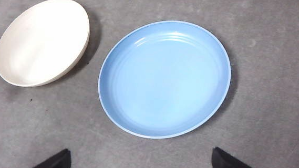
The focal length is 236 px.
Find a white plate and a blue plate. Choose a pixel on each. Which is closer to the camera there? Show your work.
White plate: pixel (42, 42), depth ≈ 47.8 cm
Blue plate: pixel (164, 78), depth ≈ 37.3 cm
Depths: 37.3 < 47.8
Closer: blue plate
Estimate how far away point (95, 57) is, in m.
0.435
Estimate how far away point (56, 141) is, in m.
0.384
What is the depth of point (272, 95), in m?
0.326
